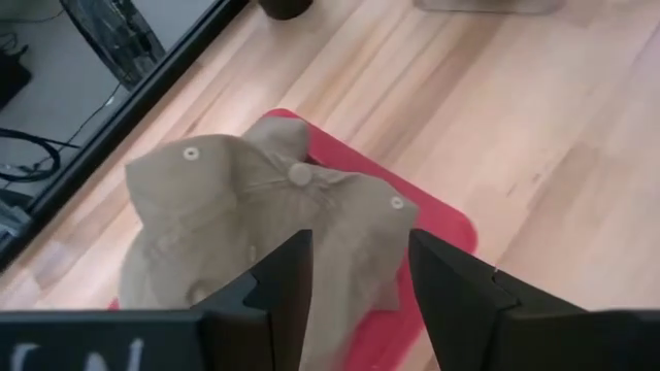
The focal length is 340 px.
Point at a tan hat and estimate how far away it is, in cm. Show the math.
Pixel: (228, 194)
Endpoints: (128, 186), (394, 276)
Span in the image = sqrt((394 - 128)^2 + (276 - 186)^2) = 281 px
Physical span ≈ 16.6 cm
Depth = focal length * physical span / span in the image = 340 * 16.6 / 281 = 20.1 cm
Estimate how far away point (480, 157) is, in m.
0.288
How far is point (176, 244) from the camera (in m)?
0.179
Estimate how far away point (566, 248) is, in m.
0.252
